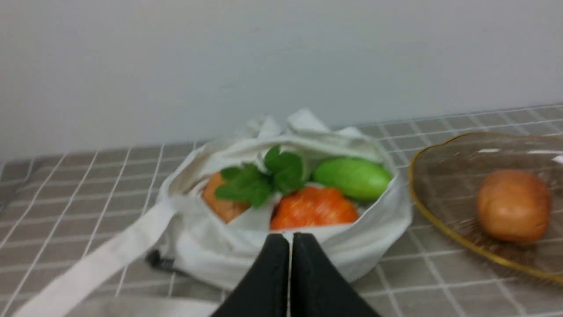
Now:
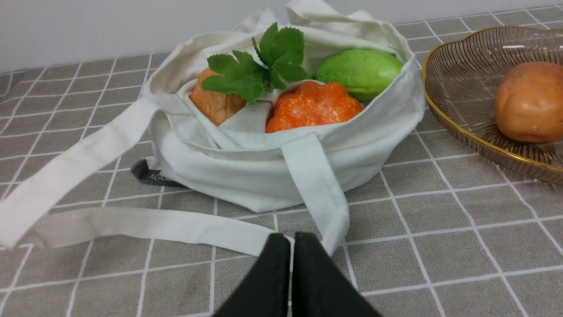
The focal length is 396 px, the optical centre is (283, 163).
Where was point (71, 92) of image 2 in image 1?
[87, 181]
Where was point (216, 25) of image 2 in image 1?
[224, 120]
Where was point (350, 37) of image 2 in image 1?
[342, 147]
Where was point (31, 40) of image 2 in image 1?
[54, 131]
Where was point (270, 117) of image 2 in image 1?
[274, 216]
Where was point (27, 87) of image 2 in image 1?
[46, 175]
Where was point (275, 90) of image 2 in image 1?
[278, 193]
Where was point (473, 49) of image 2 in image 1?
[455, 151]
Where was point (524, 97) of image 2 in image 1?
[501, 203]
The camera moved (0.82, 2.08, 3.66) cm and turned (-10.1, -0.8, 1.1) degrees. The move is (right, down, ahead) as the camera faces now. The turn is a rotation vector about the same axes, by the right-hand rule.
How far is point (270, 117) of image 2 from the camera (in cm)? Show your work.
Match in image 1: (274, 216)
Lens distortion: small
Without the rotation = (274, 216) rotated by (10.1, 0.8, -1.1) degrees = (280, 146)
Shift in y = 146 - 117 = 29 px
Pixels from centre = 146 - 163 = -17 px
Depth = (focal length * move down - pixels from centre * move ahead) / shift = (396 * 2.08 - (-17) * 3.66) / 29 = (823.68 - (-62.22)) / 29 = 885.9 / 29 = 30.5 cm
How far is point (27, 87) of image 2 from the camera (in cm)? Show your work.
Match in image 1: (46, 175)
Lens distortion: small
Without the rotation = (46, 175) rotated by (10.1, 0.8, -1.1) degrees = (51, 110)
Shift in x = 51 - 27 = 24 px
Pixels from centre = 51 - 283 = -232 px
Depth = (focal length * move right - pixels from centre * move ahead) / shift = (396 * 0.82 - (-232) * 3.66) / 24 = (324.72 - (-849.12)) / 24 = 1173.84 / 24 = 48.9 cm
